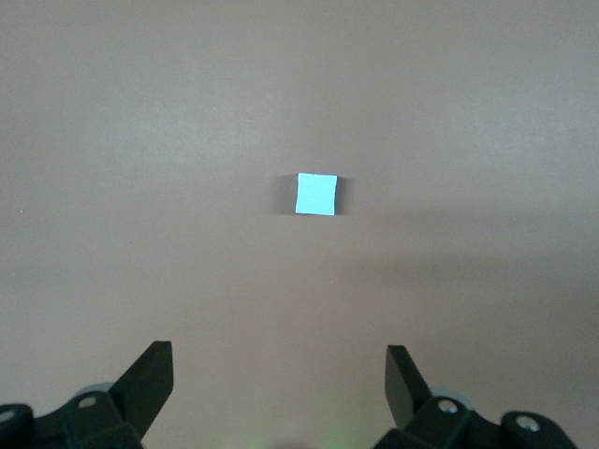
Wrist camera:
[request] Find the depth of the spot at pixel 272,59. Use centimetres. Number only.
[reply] 58.1
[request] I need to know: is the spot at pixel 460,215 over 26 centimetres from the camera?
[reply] yes
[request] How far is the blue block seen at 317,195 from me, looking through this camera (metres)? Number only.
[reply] 0.555
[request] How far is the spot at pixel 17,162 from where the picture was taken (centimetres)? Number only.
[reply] 61.8
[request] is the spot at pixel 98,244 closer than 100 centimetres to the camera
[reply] yes
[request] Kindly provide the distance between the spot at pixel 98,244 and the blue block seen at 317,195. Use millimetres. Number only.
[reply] 400
